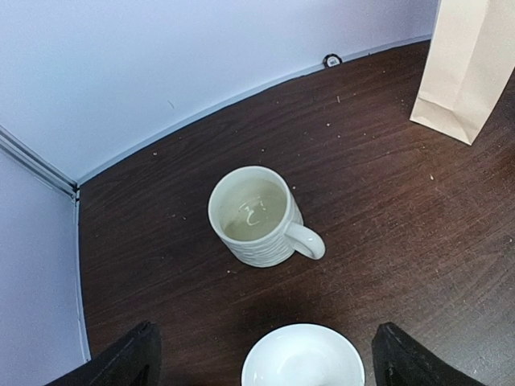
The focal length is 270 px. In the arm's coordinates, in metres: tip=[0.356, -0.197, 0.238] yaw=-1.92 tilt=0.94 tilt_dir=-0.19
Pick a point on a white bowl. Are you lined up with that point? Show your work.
White bowl: at (299, 354)
Where the gripper would land if lowered straight down: (304, 336)
Gap right in the picture ≈ -0.008 m
Gap up in the picture ≈ -0.021 m
Picture right, in the arm's axes = (cos(yaw), sin(yaw)) = (cos(-1.92), sin(-1.92)) = (-0.342, -0.940)
Picture up, in the arm's axes = (-sin(yaw), cos(yaw)) = (0.940, -0.342)
Move = gap right * picture right + gap up * picture up = -0.008 * (-0.342, -0.940) + (-0.021) * (0.940, -0.342) = (-0.017, 0.015) m
New position = tip + move = (0.356, -0.197) + (-0.017, 0.015) = (0.339, -0.182) m
Distance to move = sqrt((-0.017)^2 + 0.015^2) = 0.023 m
Lined up (within 0.02 m)? 0.023 >= 0.02, so no
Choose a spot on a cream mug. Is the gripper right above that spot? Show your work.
Cream mug: at (253, 209)
Where the gripper would land if lowered straight down: (304, 336)
Gap right in the picture ≈ -0.063 m
Gap up in the picture ≈ 0.157 m
Picture right, in the arm's axes = (cos(yaw), sin(yaw)) = (cos(-1.92), sin(-1.92)) = (-0.342, -0.940)
Picture up, in the arm's axes = (-sin(yaw), cos(yaw)) = (0.940, -0.342)
Move = gap right * picture right + gap up * picture up = -0.063 * (-0.342, -0.940) + 0.157 * (0.940, -0.342) = (0.169, 0.006) m
New position = tip + move = (0.356, -0.197) + (0.169, 0.006) = (0.525, -0.191) m
Distance to move = sqrt(0.169^2 + 0.006^2) = 0.169 m
Lined up (within 0.02 m)? 0.169 >= 0.02, so no
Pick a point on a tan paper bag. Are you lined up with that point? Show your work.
Tan paper bag: at (471, 59)
Where the gripper would land if lowered straight down: (304, 336)
Gap right in the picture ≈ 0.238 m
Gap up in the picture ≈ 0.267 m
Picture right, in the arm's axes = (cos(yaw), sin(yaw)) = (cos(-1.92), sin(-1.92)) = (-0.342, -0.940)
Picture up, in the arm's axes = (-sin(yaw), cos(yaw)) = (0.940, -0.342)
Move = gap right * picture right + gap up * picture up = 0.238 * (-0.342, -0.940) + 0.267 * (0.940, -0.342) = (0.170, -0.315) m
New position = tip + move = (0.356, -0.197) + (0.170, -0.315) = (0.526, -0.512) m
Distance to move = sqrt(0.170^2 + (-0.315)^2) = 0.358 m
Lined up (within 0.02 m)? 0.358 >= 0.02, so no
